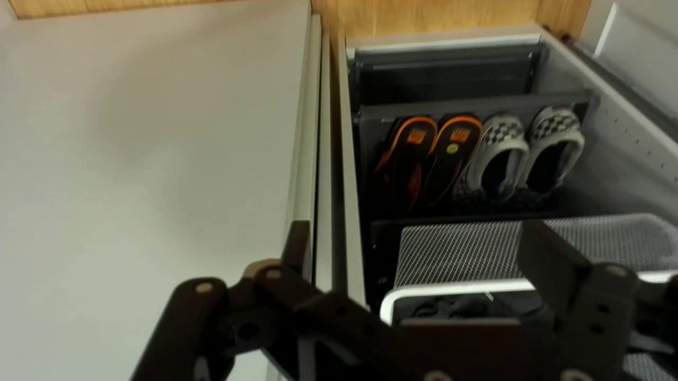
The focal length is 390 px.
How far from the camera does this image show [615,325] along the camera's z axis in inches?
3.38

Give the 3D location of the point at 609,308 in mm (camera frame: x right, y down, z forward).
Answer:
(63, 27, 92)

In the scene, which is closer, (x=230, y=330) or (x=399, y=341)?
(x=399, y=341)

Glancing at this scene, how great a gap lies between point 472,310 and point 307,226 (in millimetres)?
417

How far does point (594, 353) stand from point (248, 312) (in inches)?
3.31

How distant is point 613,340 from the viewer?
0.081 meters

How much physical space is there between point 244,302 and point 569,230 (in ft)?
1.813

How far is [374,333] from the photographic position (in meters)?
0.085

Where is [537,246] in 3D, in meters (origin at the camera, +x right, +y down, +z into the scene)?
(0.073, 0.020, 0.144)

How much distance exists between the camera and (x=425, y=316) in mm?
502

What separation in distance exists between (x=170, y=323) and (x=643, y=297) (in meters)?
0.128

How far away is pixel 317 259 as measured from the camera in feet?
1.180

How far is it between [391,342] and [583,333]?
0.136 feet

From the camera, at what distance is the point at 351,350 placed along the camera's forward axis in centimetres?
8.0

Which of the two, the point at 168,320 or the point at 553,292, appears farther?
the point at 553,292

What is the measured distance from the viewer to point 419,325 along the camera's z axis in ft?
0.312

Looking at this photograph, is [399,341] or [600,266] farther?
[600,266]

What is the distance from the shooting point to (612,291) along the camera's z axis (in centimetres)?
10.4

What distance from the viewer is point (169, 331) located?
0.092m

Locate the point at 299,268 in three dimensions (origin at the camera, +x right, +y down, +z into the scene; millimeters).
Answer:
(-13, 24, 125)

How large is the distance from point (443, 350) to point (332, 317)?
0.026 meters
